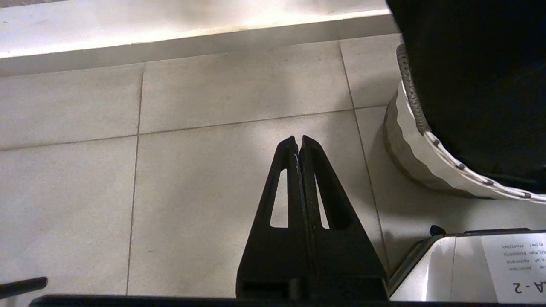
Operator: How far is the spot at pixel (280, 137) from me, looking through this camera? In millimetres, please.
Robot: Its depth is about 728 mm.
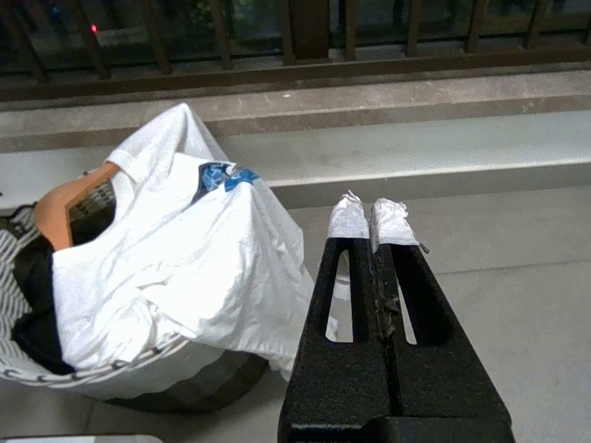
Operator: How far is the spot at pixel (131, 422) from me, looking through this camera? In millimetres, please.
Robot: Its depth is about 734 mm.
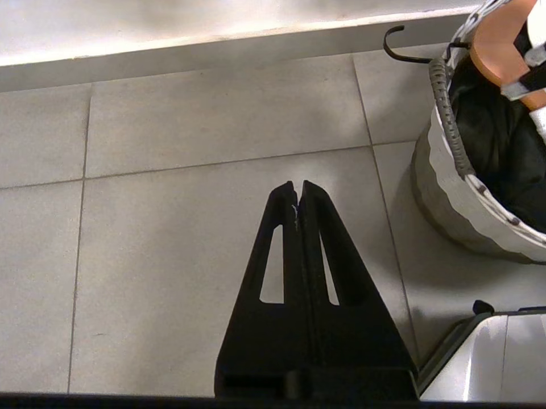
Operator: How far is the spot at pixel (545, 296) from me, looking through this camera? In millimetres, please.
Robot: Its depth is about 644 mm.
